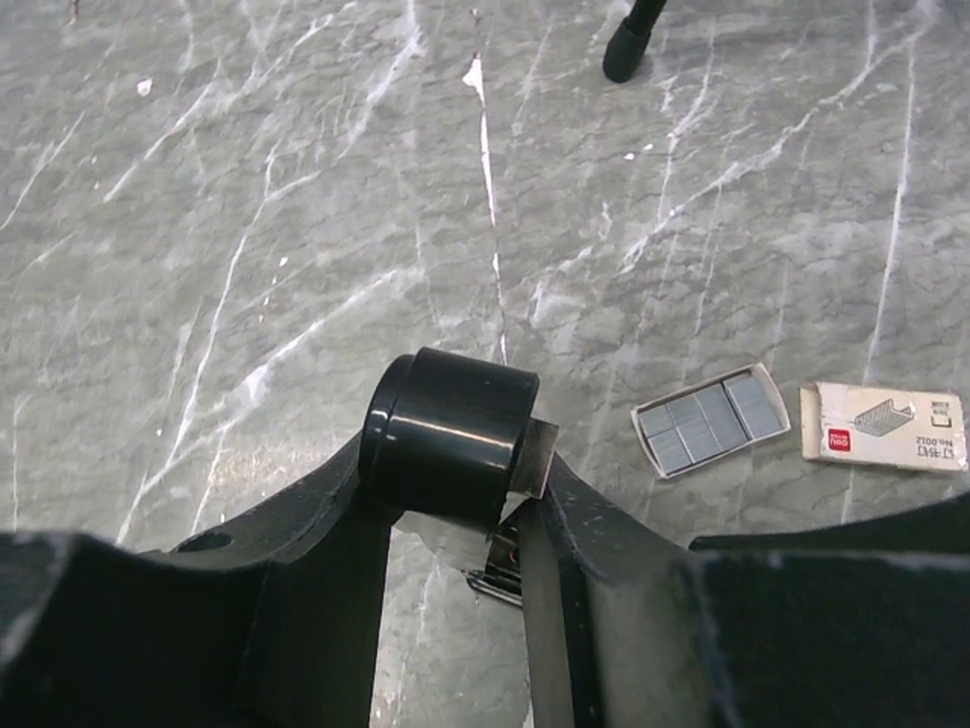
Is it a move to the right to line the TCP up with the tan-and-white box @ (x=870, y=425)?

Yes.

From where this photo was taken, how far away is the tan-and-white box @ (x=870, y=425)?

Around 230 mm.

